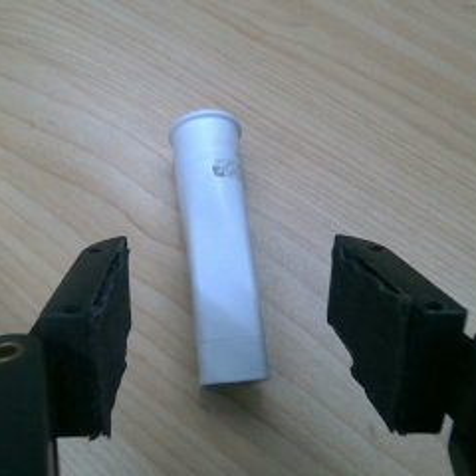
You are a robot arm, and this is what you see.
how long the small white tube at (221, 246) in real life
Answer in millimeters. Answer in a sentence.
Taking its longest dimension, the small white tube at (221, 246) measures about 88 millimetres.

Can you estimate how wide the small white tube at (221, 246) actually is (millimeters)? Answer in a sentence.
A gripper closing on the small white tube at (221, 246) needs an opening of about 20 millimetres.

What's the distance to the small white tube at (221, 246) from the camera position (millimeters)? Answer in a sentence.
The estimated depth of the small white tube at (221, 246) from the camera is 132 millimetres.

